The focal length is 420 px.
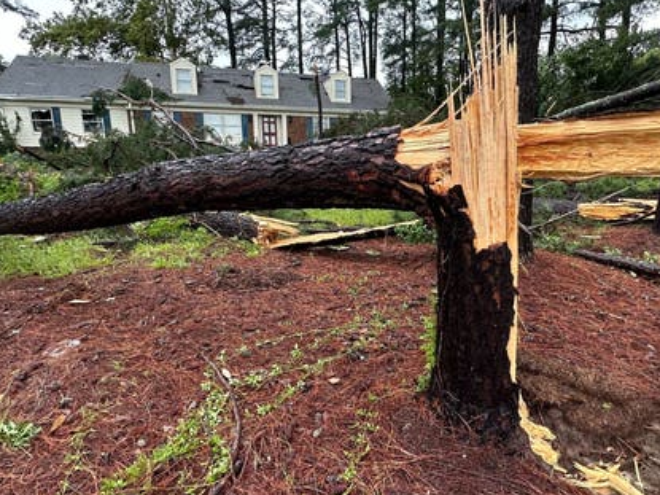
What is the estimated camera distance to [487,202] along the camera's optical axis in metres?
1.36

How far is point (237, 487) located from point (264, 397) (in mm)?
455

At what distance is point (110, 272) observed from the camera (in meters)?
4.15

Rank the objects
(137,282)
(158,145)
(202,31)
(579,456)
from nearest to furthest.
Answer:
(579,456), (137,282), (158,145), (202,31)

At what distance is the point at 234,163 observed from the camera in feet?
7.20

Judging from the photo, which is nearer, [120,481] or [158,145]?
[120,481]

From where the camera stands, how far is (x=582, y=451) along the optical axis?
56.9 inches

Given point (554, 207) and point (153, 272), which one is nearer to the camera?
point (153, 272)

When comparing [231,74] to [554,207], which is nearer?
[554,207]

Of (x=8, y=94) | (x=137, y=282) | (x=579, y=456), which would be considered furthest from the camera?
(x=8, y=94)

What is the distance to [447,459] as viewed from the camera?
1.45 meters

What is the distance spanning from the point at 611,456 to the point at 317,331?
5.15 feet

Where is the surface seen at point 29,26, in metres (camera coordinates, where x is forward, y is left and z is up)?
(24.92, 15.68, 11.83)

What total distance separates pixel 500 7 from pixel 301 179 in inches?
90.0

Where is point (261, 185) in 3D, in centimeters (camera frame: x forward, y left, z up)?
(203, 30, 29)

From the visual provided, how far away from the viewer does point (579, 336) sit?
83.2 inches

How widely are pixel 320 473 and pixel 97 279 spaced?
316 cm

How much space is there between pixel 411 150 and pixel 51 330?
2496 millimetres

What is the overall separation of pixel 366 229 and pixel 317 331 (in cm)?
231

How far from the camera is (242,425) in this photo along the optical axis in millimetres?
1745

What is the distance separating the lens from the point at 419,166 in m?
1.48

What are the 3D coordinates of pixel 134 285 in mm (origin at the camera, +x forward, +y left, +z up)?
(3674, 1534, -305)

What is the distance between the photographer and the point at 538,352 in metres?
1.94
